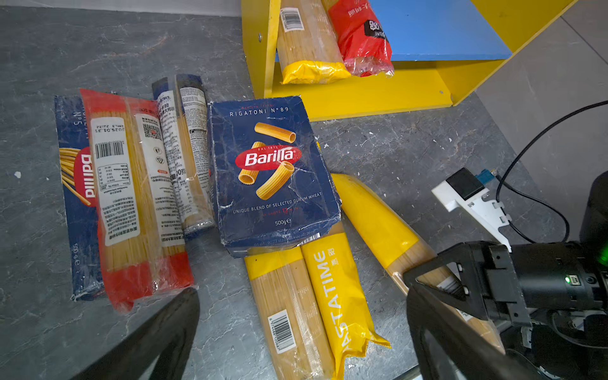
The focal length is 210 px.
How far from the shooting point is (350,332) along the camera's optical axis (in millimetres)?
264

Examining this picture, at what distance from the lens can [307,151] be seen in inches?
11.62

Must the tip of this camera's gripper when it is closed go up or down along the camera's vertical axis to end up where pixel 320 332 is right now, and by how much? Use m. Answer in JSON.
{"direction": "down", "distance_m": 0.128}

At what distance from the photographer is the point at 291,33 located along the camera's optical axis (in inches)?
9.96

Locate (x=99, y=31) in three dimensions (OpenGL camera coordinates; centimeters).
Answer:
(-38.8, 26.3, -40.3)

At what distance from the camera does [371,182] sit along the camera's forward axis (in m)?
0.41

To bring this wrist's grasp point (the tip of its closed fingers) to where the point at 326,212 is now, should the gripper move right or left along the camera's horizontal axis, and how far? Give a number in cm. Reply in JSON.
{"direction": "right", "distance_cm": 2.8}

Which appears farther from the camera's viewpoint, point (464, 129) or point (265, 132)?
point (464, 129)

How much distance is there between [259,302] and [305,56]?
287 millimetres

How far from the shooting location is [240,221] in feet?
0.78

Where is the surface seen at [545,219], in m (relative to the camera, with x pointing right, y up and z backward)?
(0.539, -0.082, -0.474)

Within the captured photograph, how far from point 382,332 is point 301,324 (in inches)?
5.31

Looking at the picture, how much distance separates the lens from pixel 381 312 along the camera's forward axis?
1.063 feet

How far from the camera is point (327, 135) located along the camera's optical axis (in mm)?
428

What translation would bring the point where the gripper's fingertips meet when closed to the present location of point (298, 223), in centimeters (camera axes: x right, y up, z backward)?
(-0.6, 0.4, -15.3)

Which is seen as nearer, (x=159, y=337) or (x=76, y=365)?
(x=159, y=337)

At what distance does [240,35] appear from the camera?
48.3 centimetres

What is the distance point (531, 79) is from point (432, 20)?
1.168ft

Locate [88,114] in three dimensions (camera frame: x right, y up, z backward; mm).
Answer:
(-285, 82, -282)

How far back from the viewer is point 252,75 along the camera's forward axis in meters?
0.40

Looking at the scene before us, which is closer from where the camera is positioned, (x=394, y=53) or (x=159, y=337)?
(x=159, y=337)

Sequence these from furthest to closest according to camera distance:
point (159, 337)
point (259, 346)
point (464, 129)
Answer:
point (464, 129) → point (259, 346) → point (159, 337)

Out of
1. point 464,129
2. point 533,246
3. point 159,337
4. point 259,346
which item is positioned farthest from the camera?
point 464,129

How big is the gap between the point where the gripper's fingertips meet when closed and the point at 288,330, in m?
0.20

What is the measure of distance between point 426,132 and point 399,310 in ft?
1.18

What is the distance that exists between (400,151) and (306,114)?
24.3cm

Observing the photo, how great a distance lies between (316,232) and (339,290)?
0.09 meters
